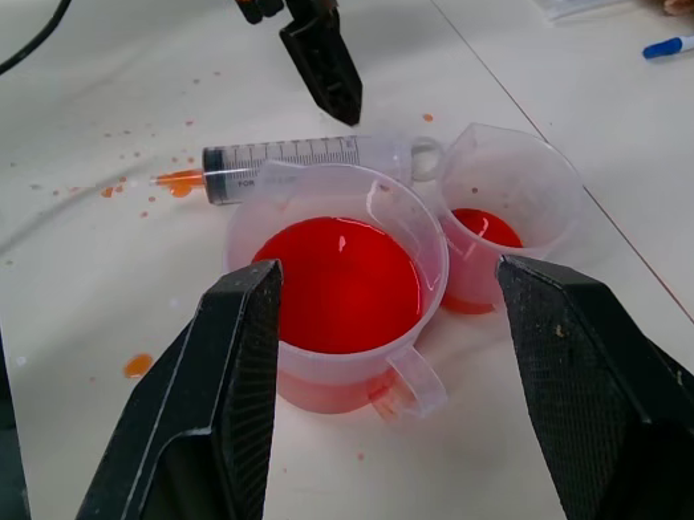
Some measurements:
How far from the camera would you say pixel (596, 390) is in cm? Reply in plain English.
6.6 centimetres.
What's the distance to pixel (534, 312) from the camera position in cm? Reply in plain English.
The camera is 8.6 centimetres from pixel (534, 312).
Compute the norm of the vector from pixel (208, 226) to pixel (138, 312). In cm, please. Reply in plain English.
Looks like 7.0 centimetres.
From this vantage point, how far off is pixel (138, 312) in cm? Reply in plain English.
About 31.1 centimetres.
Range to pixel (109, 130) in cm? Reply in plain English.
The camera is 37.9 centimetres from pixel (109, 130).
